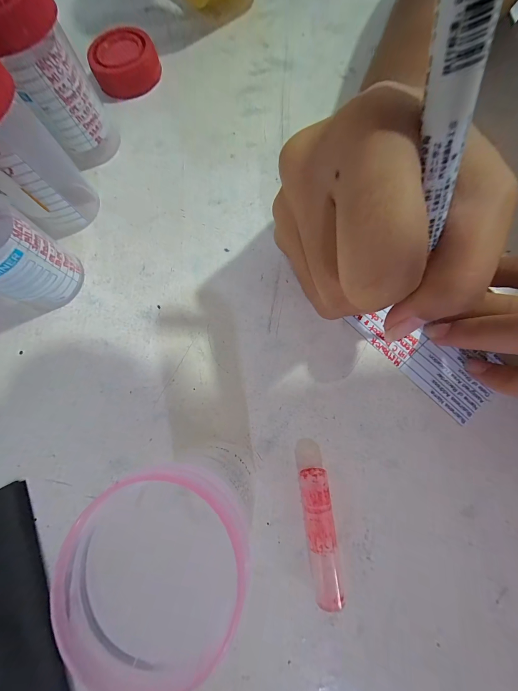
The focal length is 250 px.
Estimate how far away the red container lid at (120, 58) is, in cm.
16.6
